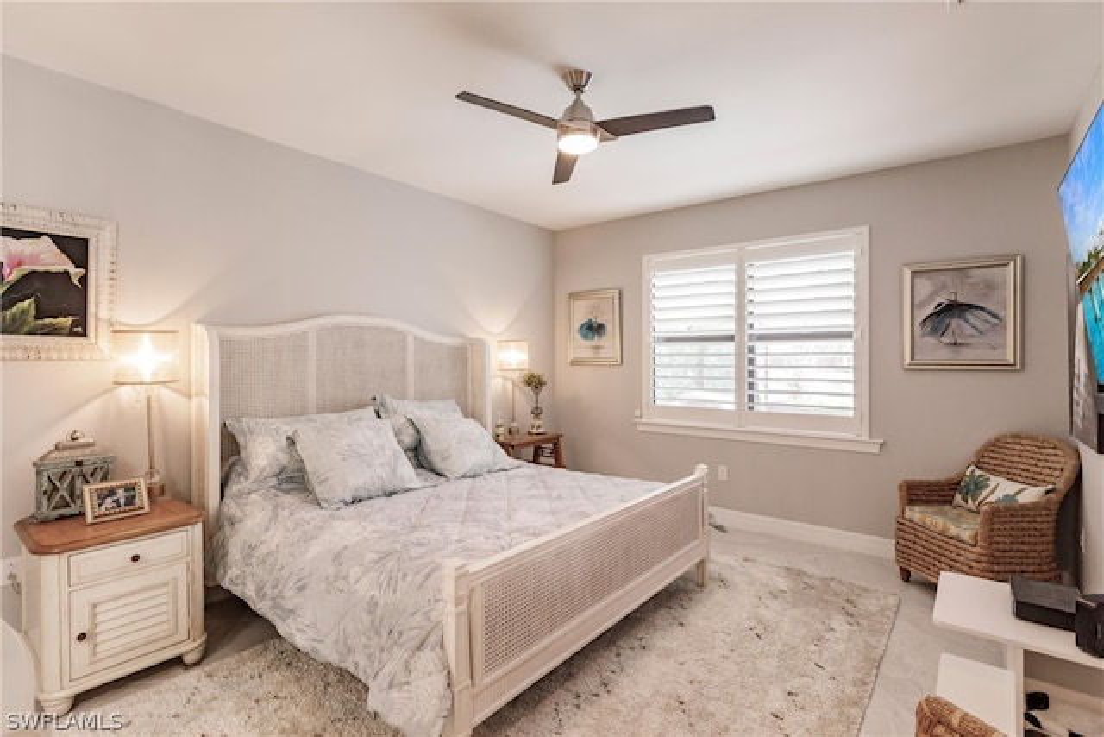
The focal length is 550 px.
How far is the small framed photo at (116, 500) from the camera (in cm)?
242.2
